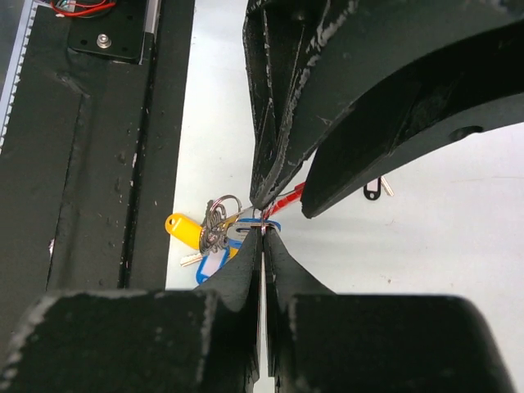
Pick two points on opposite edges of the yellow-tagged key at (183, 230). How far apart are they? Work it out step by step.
True span ≈ 2.3 cm
Opposite edges: (178, 239), (191, 220)
Span in the image = √((191 - 178)² + (239 - 220)²) = 23 px
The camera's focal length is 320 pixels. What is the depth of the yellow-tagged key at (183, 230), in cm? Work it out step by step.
Depth = focal length × true span / span in the image = 320 × 2.3 / 23 = 32.0 cm
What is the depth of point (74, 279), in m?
0.29
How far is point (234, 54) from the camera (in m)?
0.38
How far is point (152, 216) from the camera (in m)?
0.32
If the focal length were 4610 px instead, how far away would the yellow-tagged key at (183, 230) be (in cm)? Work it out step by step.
Depth = focal length × true span / span in the image = 4610 × 2.3 / 23 = 461.0 cm
